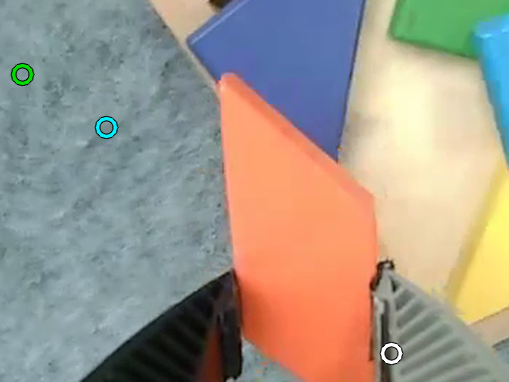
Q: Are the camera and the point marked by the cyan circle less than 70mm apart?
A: no
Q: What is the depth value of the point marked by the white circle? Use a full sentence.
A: The point marked by the white circle lies at roughly 103mm from the camera.
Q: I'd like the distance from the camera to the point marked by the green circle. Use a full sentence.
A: The point marked by the green circle is at a depth of 154mm.
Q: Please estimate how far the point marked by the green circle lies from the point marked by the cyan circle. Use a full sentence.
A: Going straight from the point marked by the green circle to the point marked by the cyan circle covers 22mm.
